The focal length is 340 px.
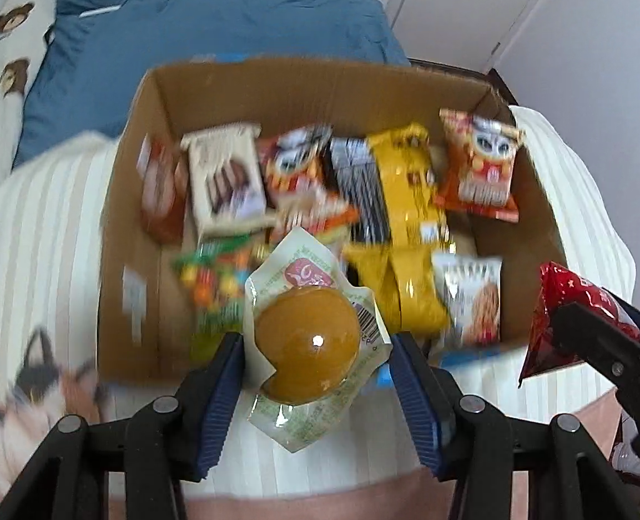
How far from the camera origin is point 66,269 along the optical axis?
25.4cm

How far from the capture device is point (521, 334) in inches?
12.01

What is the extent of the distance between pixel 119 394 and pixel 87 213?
0.561 feet

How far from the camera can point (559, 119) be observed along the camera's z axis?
1433 mm

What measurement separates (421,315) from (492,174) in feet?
0.497

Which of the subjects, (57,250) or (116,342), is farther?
(57,250)

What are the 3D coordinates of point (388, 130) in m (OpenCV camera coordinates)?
(0.076, -0.142, 0.352)

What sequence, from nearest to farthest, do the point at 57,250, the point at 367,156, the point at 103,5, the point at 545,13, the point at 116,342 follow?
1. the point at 116,342
2. the point at 57,250
3. the point at 367,156
4. the point at 103,5
5. the point at 545,13

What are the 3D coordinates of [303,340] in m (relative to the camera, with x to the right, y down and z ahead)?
(-0.005, 0.025, 0.106)

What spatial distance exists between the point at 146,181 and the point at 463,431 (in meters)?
0.277

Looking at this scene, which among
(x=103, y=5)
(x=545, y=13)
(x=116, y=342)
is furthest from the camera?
(x=545, y=13)

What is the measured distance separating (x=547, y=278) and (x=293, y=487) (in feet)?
0.846

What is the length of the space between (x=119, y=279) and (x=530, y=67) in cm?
222.6

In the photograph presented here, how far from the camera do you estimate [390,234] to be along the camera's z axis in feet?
1.091

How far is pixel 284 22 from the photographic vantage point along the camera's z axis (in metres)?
0.957

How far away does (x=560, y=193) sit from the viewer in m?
0.377

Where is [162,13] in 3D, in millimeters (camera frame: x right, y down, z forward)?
(-547, -849, 864)

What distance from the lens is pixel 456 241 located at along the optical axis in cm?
37.1

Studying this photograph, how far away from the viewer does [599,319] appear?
0.125 metres

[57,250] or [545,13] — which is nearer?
[57,250]

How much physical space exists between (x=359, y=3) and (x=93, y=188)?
1262 mm

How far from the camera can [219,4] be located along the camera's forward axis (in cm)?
92.9

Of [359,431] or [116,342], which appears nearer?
[116,342]
